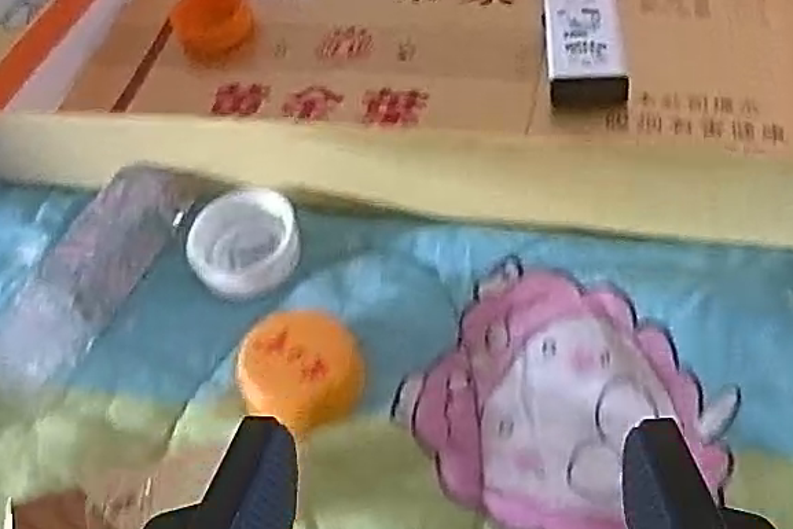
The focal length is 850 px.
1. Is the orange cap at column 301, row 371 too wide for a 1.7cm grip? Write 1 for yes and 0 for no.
1
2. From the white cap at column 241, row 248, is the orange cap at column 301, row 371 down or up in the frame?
down
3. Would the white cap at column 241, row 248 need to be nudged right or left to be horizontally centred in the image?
right
